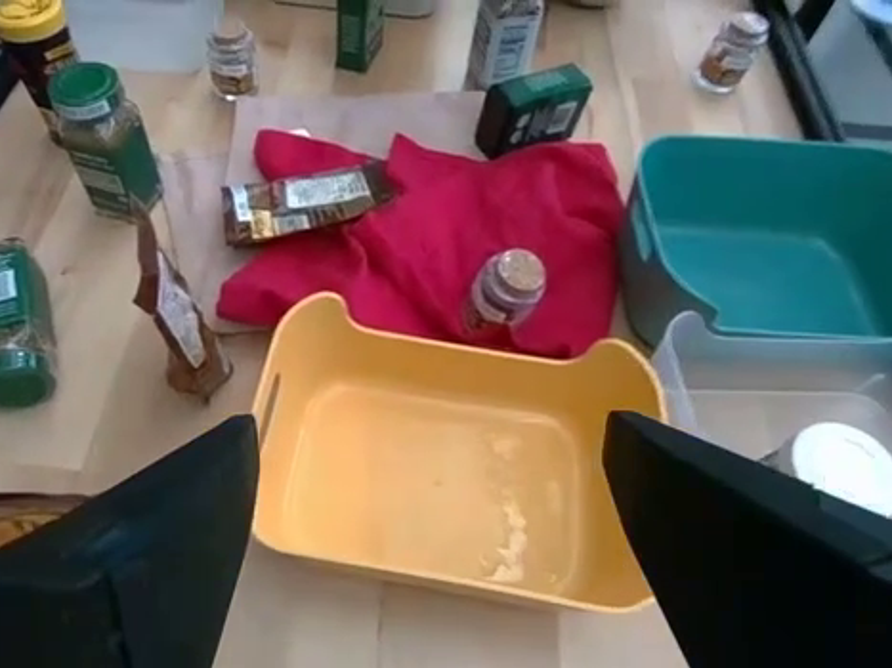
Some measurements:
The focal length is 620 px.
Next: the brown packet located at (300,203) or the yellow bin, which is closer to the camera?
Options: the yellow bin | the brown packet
the yellow bin
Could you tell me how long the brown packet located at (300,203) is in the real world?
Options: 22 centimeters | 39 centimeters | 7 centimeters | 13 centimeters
13 centimeters
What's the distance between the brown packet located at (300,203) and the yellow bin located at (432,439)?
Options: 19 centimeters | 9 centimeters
19 centimeters
